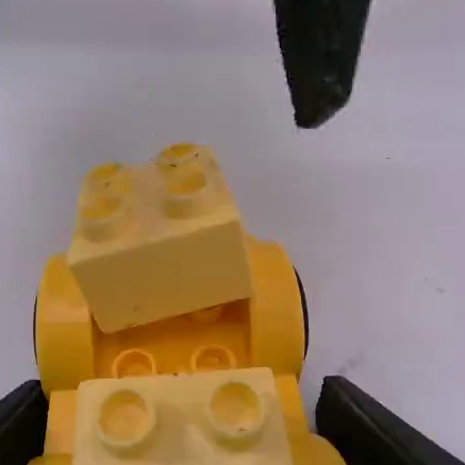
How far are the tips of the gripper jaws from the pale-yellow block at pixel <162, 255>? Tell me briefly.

It's 1.5 inches.

